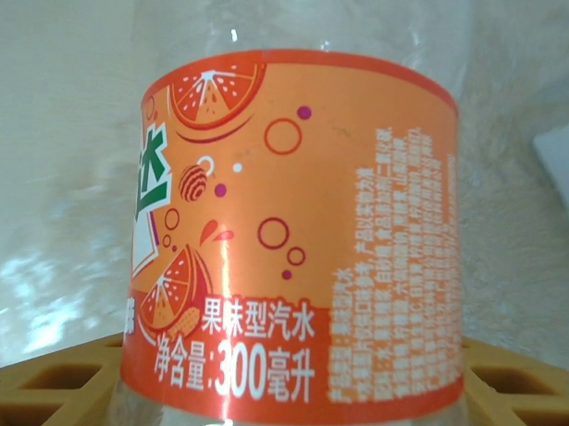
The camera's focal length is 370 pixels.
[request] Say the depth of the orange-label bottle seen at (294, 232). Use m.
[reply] Maybe 0.054 m.
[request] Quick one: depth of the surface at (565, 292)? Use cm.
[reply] About 17.4 cm from the camera.
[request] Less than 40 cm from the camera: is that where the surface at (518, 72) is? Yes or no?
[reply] Yes.
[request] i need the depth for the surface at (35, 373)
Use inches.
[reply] 2.6 in.
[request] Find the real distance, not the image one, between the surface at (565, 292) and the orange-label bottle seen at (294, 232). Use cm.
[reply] Estimated: 18.3 cm.
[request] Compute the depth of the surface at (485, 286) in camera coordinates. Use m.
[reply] 0.172 m, roughly.
